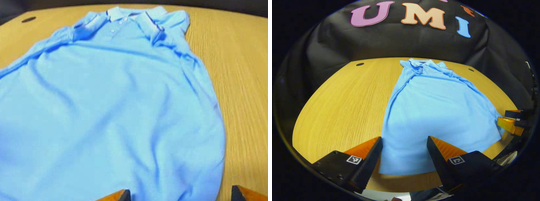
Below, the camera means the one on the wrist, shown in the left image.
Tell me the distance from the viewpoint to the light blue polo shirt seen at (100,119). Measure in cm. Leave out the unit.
24.1
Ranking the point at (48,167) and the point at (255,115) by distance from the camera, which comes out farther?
point at (255,115)
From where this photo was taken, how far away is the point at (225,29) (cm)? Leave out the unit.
43.9
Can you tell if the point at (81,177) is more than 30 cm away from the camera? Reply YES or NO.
NO
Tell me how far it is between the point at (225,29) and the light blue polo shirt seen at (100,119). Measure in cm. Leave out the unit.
39.0
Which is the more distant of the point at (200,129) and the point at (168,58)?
point at (168,58)
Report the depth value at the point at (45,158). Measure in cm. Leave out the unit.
20.2
